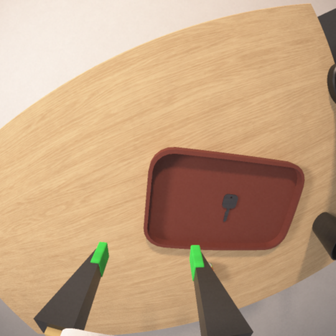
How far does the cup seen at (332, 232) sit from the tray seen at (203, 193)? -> 11.2 inches
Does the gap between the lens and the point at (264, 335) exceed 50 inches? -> Yes
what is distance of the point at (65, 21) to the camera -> 35.5 inches
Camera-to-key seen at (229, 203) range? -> 14.1 inches
